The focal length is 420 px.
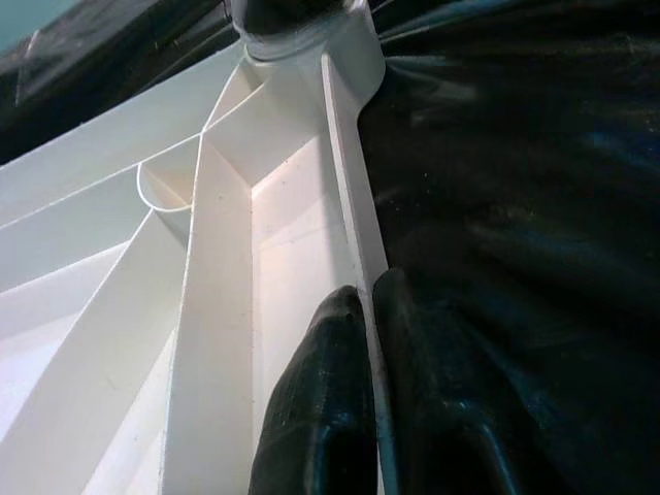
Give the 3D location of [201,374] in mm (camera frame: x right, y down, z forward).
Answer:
(-32, 30, 100)

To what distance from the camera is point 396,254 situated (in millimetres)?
111

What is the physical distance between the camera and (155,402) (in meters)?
0.14

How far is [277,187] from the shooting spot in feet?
0.55

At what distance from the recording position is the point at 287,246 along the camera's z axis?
147 millimetres

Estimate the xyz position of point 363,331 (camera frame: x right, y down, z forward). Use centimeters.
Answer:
(0.5, 1.5, 7.4)

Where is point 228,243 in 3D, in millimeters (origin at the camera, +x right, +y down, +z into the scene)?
(-35, -1, 140)

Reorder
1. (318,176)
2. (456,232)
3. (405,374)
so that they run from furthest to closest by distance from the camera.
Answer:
(318,176) > (456,232) > (405,374)

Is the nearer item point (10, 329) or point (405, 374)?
point (405, 374)

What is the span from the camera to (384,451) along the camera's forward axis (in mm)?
68

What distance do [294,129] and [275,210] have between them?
36 mm

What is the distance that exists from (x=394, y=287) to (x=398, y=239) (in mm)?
35

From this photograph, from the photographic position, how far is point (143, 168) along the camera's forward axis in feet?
0.60

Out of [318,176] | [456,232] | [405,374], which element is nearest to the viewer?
[405,374]

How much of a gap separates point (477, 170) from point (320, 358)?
65 mm

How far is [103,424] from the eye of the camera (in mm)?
132

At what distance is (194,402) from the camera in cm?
9.5

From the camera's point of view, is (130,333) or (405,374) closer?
(405,374)

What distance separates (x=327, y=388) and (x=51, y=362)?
0.11m

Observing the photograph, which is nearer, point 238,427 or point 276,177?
point 238,427

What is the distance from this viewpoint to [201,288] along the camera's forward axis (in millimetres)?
115

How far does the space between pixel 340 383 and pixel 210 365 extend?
0.05 m

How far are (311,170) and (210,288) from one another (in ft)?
0.22
